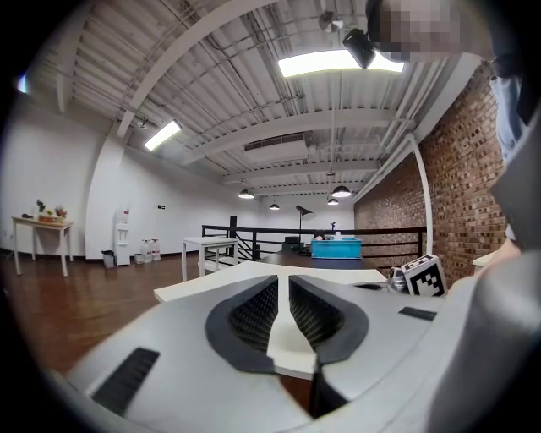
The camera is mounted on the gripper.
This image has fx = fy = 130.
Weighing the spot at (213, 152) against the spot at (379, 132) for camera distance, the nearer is the spot at (379, 132).
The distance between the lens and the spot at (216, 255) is 2.30 meters.
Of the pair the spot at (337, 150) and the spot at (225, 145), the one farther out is the spot at (337, 150).
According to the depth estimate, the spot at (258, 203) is 5.44 meters from the camera.
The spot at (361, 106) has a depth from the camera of 1.52 meters.
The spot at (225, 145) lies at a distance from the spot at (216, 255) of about 2.29 meters.
